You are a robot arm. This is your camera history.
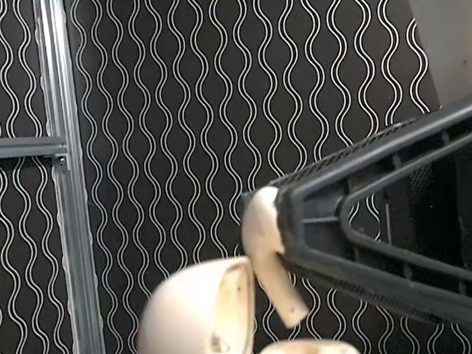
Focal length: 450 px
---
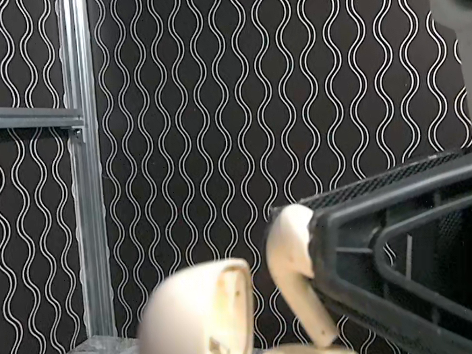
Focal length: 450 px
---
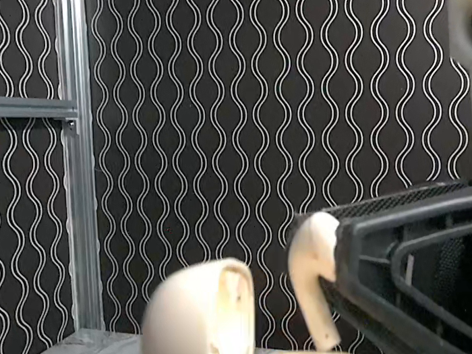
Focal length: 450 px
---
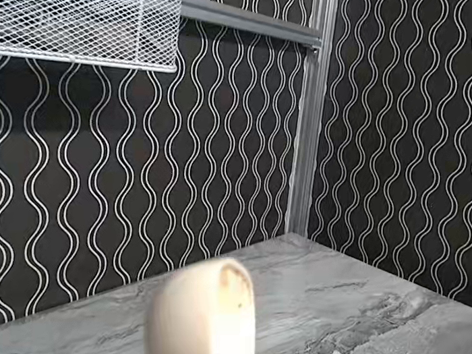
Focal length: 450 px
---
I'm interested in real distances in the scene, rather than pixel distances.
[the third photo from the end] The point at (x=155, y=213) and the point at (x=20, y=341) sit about 29.1 cm from each other.
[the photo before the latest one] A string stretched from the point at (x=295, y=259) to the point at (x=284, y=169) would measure 68.3 cm.
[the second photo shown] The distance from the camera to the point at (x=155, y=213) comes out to 92.4 cm.
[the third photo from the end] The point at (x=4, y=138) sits 82.7 cm from the camera.
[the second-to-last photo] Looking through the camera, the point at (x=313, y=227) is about 11.0 cm away.
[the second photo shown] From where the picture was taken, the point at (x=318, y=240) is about 9.3 cm away.
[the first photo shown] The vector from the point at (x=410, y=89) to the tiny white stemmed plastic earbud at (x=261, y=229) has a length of 64.7 cm.
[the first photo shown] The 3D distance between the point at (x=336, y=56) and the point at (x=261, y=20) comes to 14.4 cm.
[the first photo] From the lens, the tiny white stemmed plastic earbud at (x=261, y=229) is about 10.7 cm away.
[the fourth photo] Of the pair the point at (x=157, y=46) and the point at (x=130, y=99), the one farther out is the point at (x=130, y=99).
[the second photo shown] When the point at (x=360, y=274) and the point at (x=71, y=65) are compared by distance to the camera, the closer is the point at (x=360, y=274).
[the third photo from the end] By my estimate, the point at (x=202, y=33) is 83.1 cm from the camera.
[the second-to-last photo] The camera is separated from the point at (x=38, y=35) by 89.0 cm.
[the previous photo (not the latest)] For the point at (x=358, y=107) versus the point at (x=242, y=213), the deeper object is the point at (x=242, y=213).
